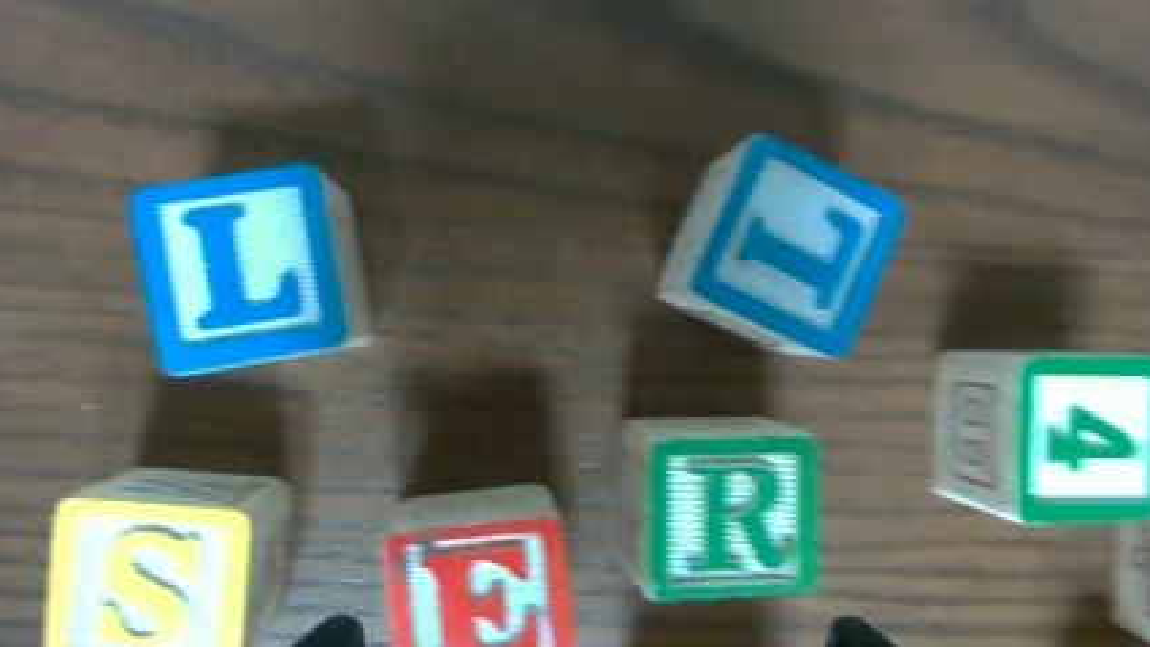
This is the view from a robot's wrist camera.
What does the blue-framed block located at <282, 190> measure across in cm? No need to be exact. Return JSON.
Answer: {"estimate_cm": 3}
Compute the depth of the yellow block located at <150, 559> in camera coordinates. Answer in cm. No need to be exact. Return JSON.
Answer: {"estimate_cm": 14}
